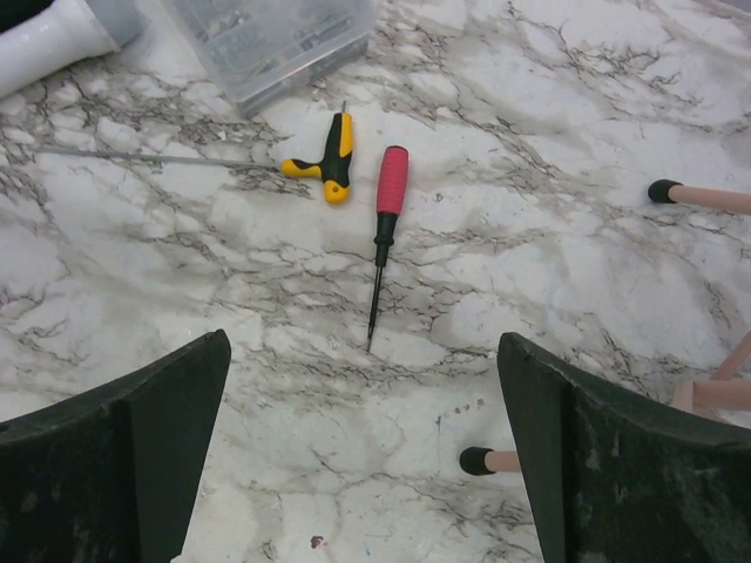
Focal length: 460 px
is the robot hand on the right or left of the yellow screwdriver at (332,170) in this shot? right
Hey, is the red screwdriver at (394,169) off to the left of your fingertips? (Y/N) N
